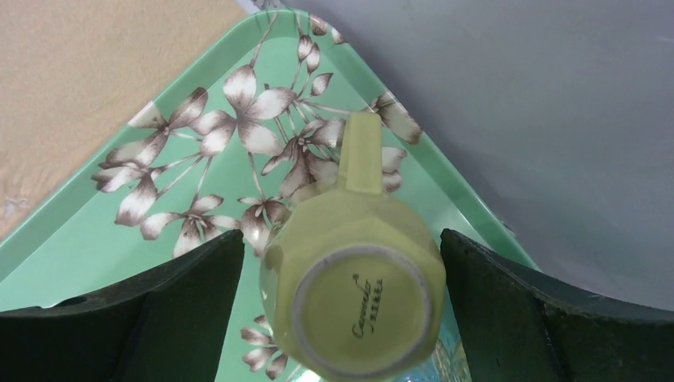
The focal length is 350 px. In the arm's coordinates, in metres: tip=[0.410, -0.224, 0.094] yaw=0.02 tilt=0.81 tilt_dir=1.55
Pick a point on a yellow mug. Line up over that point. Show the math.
Yellow mug: pixel (352, 270)
Where the gripper would land: (338, 256)
Error right in the picture ≈ 0.003 m
Error up in the picture ≈ 0.001 m
Picture right, in the arm's axes = (cos(yaw), sin(yaw)) = (cos(0.02), sin(0.02)) = (1.000, 0.020)
Picture up, in the arm's axes = (-sin(yaw), cos(yaw)) = (-0.020, 1.000)
Move = error right × picture right + error up × picture up = 0.003 × (1.000, 0.020) + 0.001 × (-0.020, 1.000) = (0.003, 0.001) m
Goal = tip + move = (0.410, -0.224) + (0.003, 0.001) = (0.413, -0.223) m
Distance to move = √(0.003² + 0.001²) = 0.003 m
Already lined up (within 0.02 m)? 0.003 < 0.02, so yes
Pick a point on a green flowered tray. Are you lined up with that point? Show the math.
Green flowered tray: pixel (197, 173)
Where the gripper would land: (338, 256)
Error right in the picture ≈ -0.086 m
Error up in the picture ≈ 0.040 m
Picture right, in the arm's axes = (cos(yaw), sin(yaw)) = (cos(0.02), sin(0.02)) = (1.000, 0.020)
Picture up, in the arm's axes = (-sin(yaw), cos(yaw)) = (-0.020, 1.000)
Move = error right × picture right + error up × picture up = -0.086 × (1.000, 0.020) + 0.040 × (-0.020, 1.000) = (-0.087, 0.038) m
Goal = tip + move = (0.410, -0.224) + (-0.087, 0.038) = (0.323, -0.186) m
Distance to move = √((-0.087)² + 0.038²) = 0.095 m
Lined up (within 0.02 m)? 0.095 ≥ 0.02, so no
